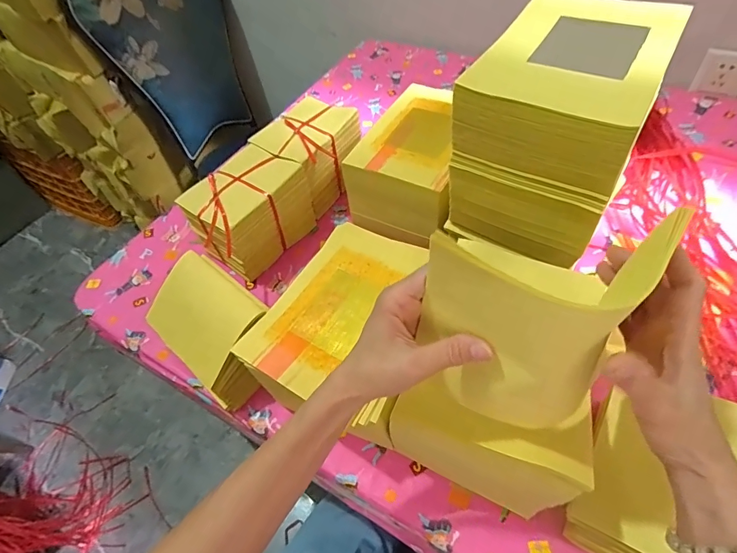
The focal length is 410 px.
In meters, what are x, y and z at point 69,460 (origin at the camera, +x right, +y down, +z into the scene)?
(-0.914, 0.564, 1.244)

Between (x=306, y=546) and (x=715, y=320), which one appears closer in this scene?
(x=715, y=320)

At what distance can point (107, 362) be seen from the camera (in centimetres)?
139.2

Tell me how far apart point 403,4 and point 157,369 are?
3.506 ft

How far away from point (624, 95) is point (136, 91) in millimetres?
1292

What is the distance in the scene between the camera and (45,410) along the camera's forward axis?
1.34m

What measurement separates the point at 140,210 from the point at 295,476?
4.742ft

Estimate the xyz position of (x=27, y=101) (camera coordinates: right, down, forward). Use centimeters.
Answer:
(-107.0, -54.8, 127.6)

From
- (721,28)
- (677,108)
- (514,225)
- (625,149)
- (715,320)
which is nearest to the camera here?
(625,149)

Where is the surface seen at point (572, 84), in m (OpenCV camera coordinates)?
(0.188, -0.176, 0.374)

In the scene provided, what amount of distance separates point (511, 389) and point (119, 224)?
1.84 m

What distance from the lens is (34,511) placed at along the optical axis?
112.2 cm

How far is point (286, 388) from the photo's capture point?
419mm

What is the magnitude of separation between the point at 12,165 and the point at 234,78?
102.9 centimetres

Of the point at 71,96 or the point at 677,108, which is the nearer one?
the point at 677,108

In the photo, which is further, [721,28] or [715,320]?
[721,28]

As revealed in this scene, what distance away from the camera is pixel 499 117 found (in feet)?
1.26

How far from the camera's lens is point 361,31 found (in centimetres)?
108.6

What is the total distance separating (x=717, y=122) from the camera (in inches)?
30.57

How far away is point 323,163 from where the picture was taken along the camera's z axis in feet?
2.23

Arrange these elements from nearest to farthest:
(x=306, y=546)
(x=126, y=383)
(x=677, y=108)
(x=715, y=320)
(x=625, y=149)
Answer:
(x=625, y=149), (x=715, y=320), (x=306, y=546), (x=677, y=108), (x=126, y=383)

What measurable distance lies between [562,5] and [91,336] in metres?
1.67

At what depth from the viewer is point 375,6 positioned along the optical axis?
1067 millimetres
